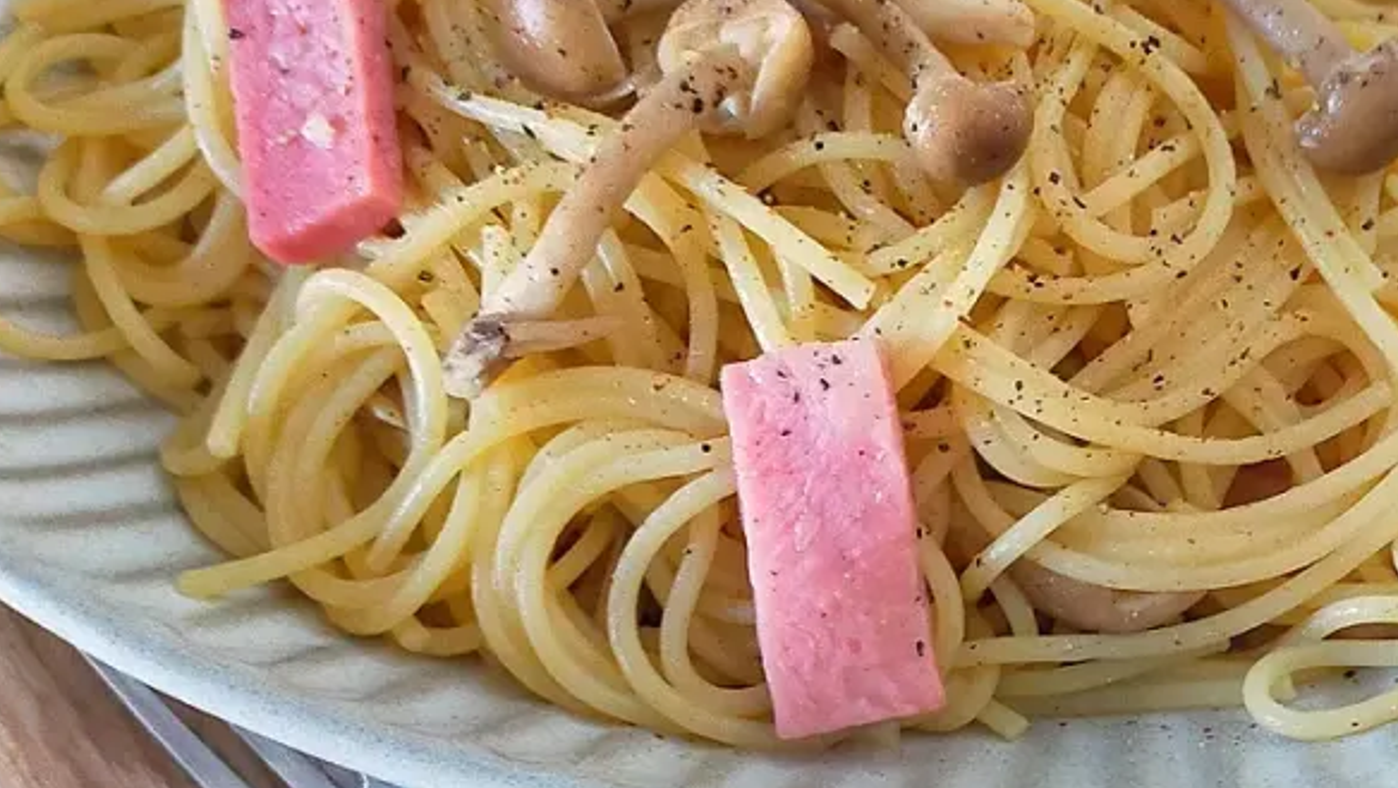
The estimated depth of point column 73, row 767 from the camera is 339 mm.
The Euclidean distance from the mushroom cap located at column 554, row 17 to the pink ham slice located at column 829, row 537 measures 68 mm.
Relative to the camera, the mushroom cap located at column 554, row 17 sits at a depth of 345 mm.
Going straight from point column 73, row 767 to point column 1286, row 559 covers 139 mm.
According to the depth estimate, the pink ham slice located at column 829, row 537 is 335 mm from the camera.
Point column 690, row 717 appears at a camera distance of 342 mm.
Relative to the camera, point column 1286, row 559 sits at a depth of 357 mm.
